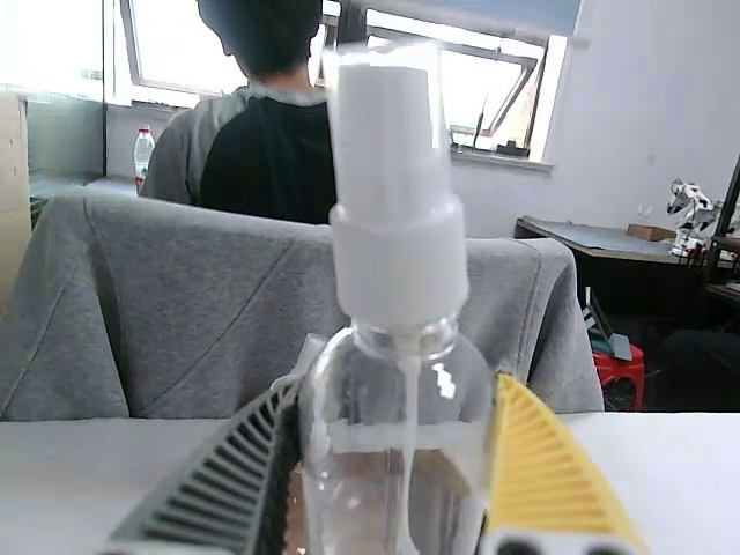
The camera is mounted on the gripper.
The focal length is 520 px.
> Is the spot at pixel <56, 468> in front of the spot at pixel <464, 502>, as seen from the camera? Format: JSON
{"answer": false}
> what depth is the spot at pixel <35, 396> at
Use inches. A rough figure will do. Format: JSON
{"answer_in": 16}
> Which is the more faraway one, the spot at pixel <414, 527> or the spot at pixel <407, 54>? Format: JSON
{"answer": "spot at pixel <414, 527>"}
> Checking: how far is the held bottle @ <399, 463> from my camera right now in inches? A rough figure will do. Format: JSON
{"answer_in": 4}
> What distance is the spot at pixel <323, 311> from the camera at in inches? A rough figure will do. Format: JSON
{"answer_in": 18}
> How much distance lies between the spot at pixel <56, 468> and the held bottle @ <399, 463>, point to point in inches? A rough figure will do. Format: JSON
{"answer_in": 14}
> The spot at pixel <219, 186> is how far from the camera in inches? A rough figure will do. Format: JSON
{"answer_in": 25}
